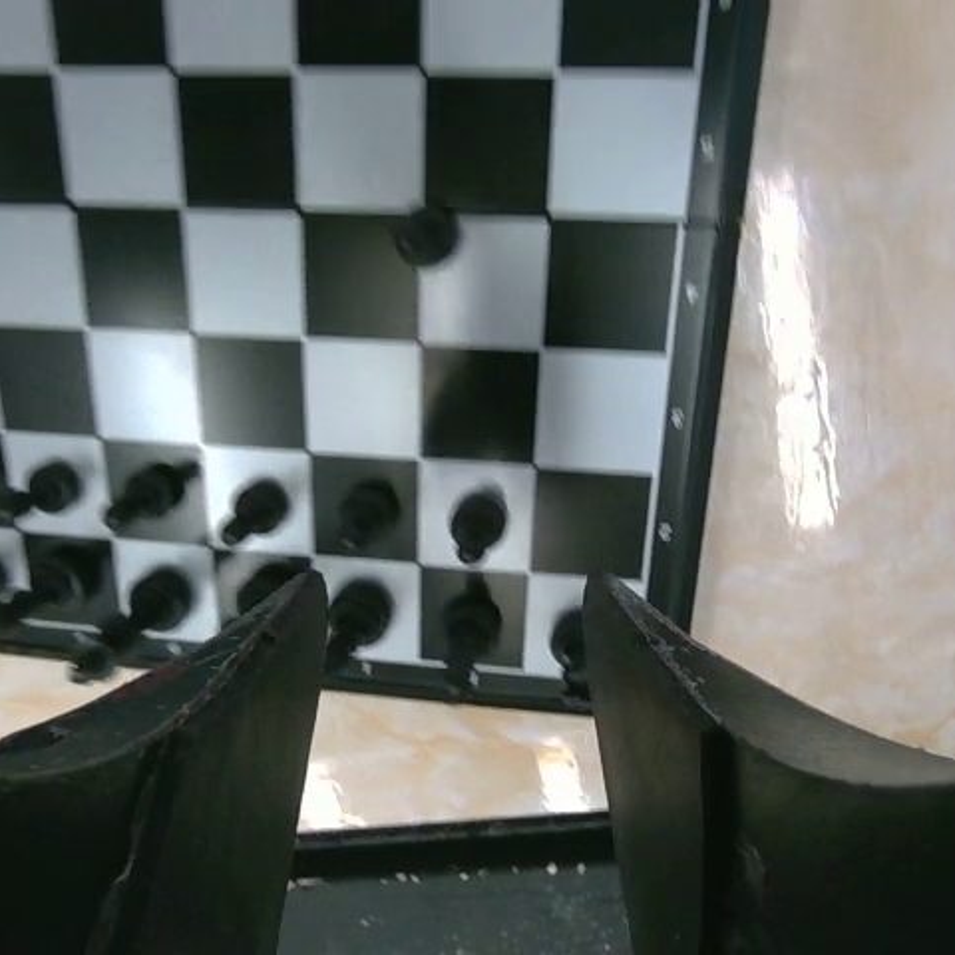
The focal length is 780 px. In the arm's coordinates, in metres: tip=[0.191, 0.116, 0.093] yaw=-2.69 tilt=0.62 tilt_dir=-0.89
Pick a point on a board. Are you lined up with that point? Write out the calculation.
Board: at (377, 140)
Where the gripper would land if lowered vertically: (499, 491)
Gap right in the image ≈ -0.031 m
Gap up in the image ≈ 0.089 m
Image right, in the arm's axes = (cos(yaw), sin(yaw)) = (cos(-2.69), sin(-2.69)) = (-0.900, -0.436)
Image up, in the arm's axes = (-sin(yaw), cos(yaw)) = (0.436, -0.900)
Move = gap right * image right + gap up * image up = -0.031 * (-0.900, -0.436) + 0.089 * (0.436, -0.900) = (0.067, -0.067) m
Target = tip + move = (0.191, 0.116) + (0.067, -0.067) = (0.258, 0.049) m
Distance to move = sqrt(0.067^2 + (-0.067)^2) = 0.095 m
Lined up (within 0.02 m)? 0.095 >= 0.02, so no
